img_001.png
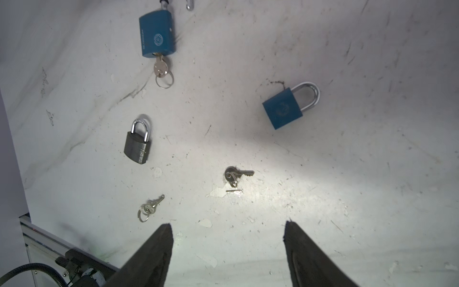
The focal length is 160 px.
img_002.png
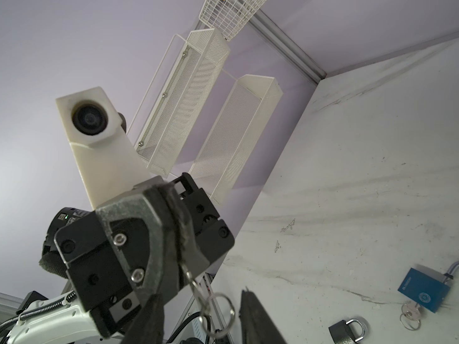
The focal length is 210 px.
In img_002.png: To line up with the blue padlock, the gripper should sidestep right.
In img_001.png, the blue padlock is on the left.
